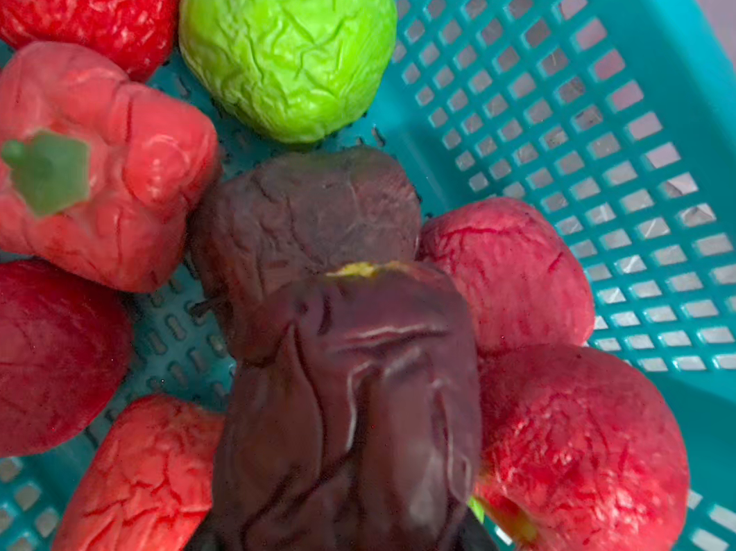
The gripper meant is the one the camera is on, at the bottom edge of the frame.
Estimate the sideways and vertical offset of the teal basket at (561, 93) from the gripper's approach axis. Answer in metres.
Right: 0.084 m / up: 0.063 m
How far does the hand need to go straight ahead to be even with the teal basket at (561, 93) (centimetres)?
About 12.7 cm
